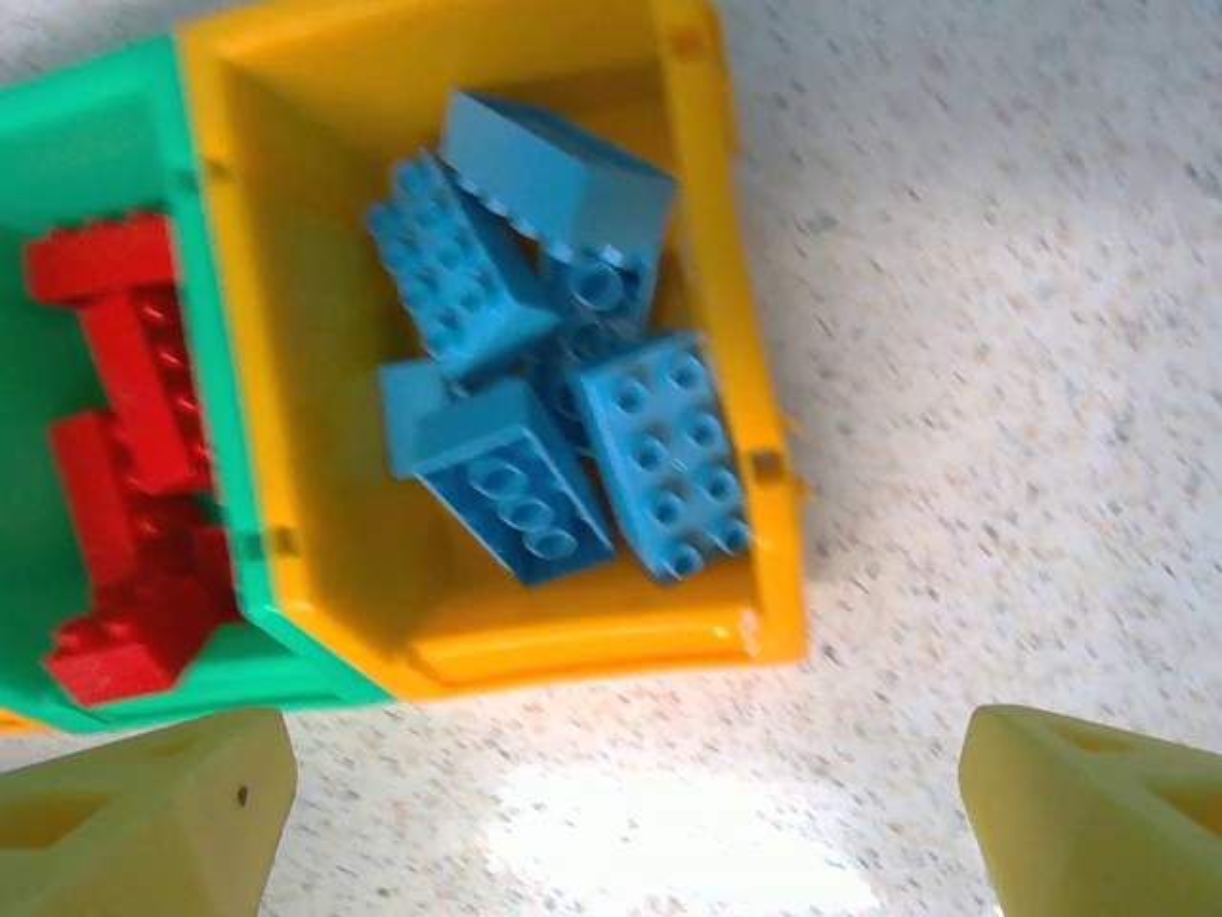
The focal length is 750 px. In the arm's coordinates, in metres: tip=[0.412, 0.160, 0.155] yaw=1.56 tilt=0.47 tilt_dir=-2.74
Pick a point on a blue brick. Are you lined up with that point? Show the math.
Blue brick: pixel (646, 402)
Going straight down, the gripper lands at: (703, 586)
Gap right in the image ≈ -0.014 m
Gap up in the image ≈ 0.048 m
Image right, in the arm's axes = (cos(yaw), sin(yaw)) = (cos(1.56), sin(1.56)) = (0.011, 1.000)
Image up, in the arm's axes = (-sin(yaw), cos(yaw)) = (-1.000, 0.011)
Move = gap right × image right + gap up × image up = -0.014 × (0.011, 1.000) + 0.048 × (-1.000, 0.011) = (-0.048, -0.013) m
Goal = tip + move = (0.412, 0.160) + (-0.048, -0.013) = (0.364, 0.147) m
Distance to move = √((-0.048)² + (-0.013)²) = 0.050 m
Lined up (within 0.02 m)? 0.050 ≥ 0.02, so no
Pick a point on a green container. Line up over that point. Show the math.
Green container: pixel (96, 134)
Going straight down, the gripper lands at: (703, 586)
Gap right in the image ≈ -0.156 m
Gap up in the image ≈ 0.120 m
Image right, in the arm's axes = (cos(yaw), sin(yaw)) = (cos(1.56), sin(1.56)) = (0.011, 1.000)
Image up, in the arm's axes = (-sin(yaw), cos(yaw)) = (-1.000, 0.011)
Move = gap right × image right + gap up × image up = -0.156 × (0.011, 1.000) + 0.120 × (-1.000, 0.011) = (-0.122, -0.155) m
Goal = tip + move = (0.412, 0.160) + (-0.122, -0.155) = (0.290, 0.005) m
Distance to move = √((-0.122)² + (-0.155)²) = 0.197 m
Lined up before moving (within 0.02 m)? 0.197 ≥ 0.02, so no
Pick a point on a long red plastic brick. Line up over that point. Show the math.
Long red plastic brick: pixel (73, 266)
Going straight down, the gripper lands at: (703, 586)
Gap right in the image ≈ -0.201 m
Gap up in the image ≈ 0.096 m
Image right, in the arm's axes = (cos(yaw), sin(yaw)) = (cos(1.56), sin(1.56)) = (0.011, 1.000)
Image up, in the arm's axes = (-sin(yaw), cos(yaw)) = (-1.000, 0.011)
Move = gap right × image right + gap up × image up = -0.201 × (0.011, 1.000) + 0.096 × (-1.000, 0.011) = (-0.098, -0.200) m
Goal = tip + move = (0.412, 0.160) + (-0.098, -0.200) = (0.314, -0.040) m
Distance to move = √((-0.098)² + (-0.200)²) = 0.223 m
Lined up before moving (within 0.02 m)? 0.223 ≥ 0.02, so no
